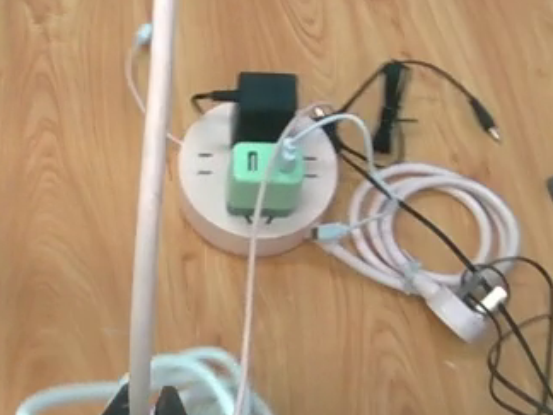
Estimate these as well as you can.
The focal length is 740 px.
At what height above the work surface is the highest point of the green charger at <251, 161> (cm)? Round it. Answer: 7 cm
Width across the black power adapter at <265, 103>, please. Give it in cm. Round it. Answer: 3 cm
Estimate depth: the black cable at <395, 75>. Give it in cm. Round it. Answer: 53 cm
